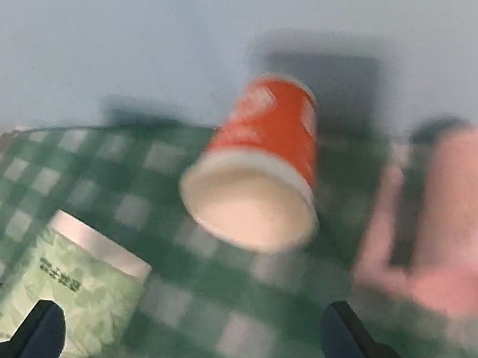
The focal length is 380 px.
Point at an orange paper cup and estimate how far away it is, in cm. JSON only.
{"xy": [249, 189], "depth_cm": 22.1}
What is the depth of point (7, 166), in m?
0.445
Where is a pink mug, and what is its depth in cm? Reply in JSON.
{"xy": [468, 268], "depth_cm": 13.7}
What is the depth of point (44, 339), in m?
0.096
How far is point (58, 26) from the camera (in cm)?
28.5
